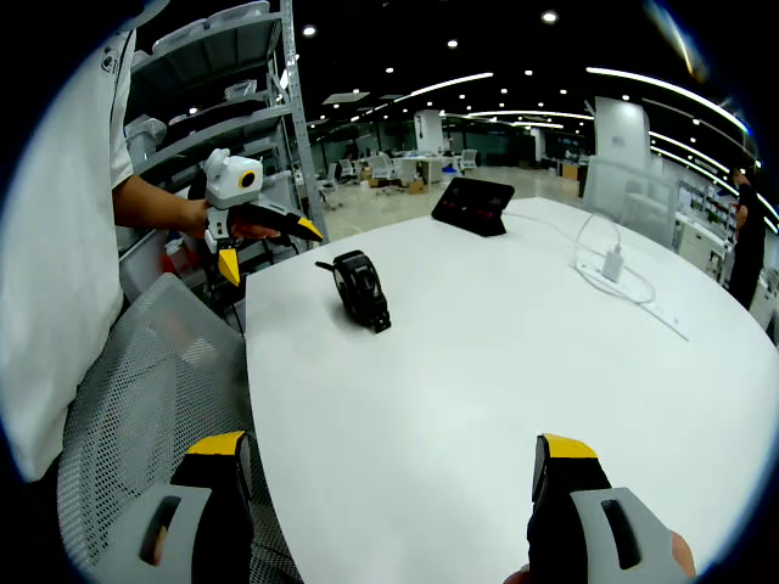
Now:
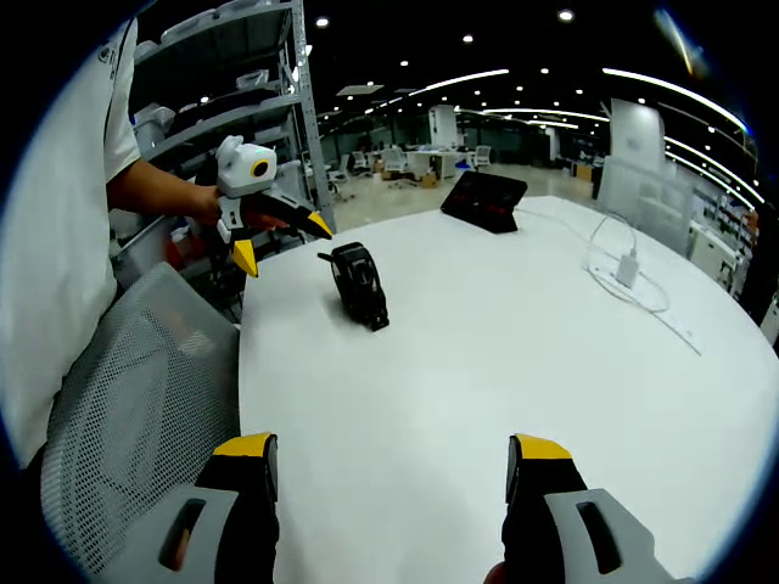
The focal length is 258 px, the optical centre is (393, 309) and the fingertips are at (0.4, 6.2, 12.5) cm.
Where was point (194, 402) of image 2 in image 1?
[203, 409]
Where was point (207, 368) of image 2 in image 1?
[213, 376]
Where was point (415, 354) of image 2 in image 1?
[417, 353]
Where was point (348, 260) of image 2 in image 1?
[351, 268]
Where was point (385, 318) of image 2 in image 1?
[388, 320]
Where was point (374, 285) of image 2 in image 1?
[375, 290]
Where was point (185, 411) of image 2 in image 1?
[196, 419]
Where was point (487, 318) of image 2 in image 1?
[482, 317]
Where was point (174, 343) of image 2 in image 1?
[177, 353]
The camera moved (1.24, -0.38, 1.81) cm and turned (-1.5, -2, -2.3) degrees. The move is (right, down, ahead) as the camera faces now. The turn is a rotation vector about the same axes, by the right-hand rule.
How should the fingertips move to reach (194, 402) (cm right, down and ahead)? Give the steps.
Same point in image 1: (203, 409)
Lens distortion: too large to triangulate
Depth ≈ 20.2 cm
Right of the camera ≈ -21.3 cm
Down from the camera ≈ 9.9 cm
From the fingertips = (right, down, depth) − fingertips = (-21.3, 9.9, 20.2) − (0.4, 6.2, 12.5) = (-21.7, 3.7, 7.7) cm
Between the fingers? no
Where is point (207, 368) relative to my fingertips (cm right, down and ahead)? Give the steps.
Same point in image 1: (213, 376)
Lens distortion: too large to triangulate
Depth ≈ 25.4 cm
Right of the camera ≈ -23.1 cm
Down from the camera ≈ 7.2 cm
From the fingertips = (right, down, depth) − fingertips = (-23.1, 7.2, 25.4) − (0.4, 6.2, 12.5) = (-23.5, 1.0, 12.9) cm
Between the fingers? no
